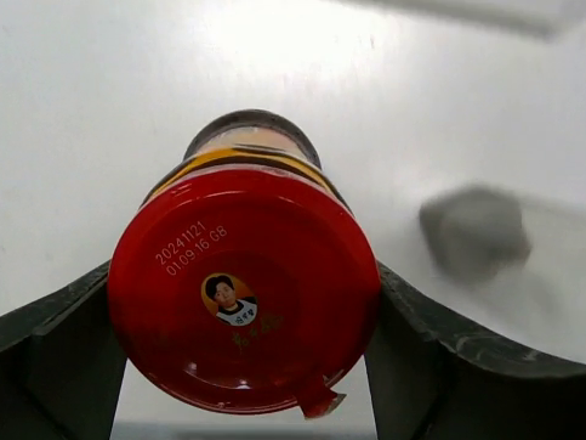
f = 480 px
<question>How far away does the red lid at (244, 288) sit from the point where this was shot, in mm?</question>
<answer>The depth is 109 mm.</answer>
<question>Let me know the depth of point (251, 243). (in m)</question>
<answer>Roughly 0.106 m from the viewpoint.</answer>
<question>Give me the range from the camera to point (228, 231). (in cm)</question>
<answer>The depth is 10.5 cm.</answer>
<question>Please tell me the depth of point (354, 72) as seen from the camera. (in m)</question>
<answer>Around 0.332 m.</answer>
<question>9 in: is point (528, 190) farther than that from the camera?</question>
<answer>Yes</answer>
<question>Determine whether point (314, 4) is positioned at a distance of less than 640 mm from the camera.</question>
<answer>Yes</answer>
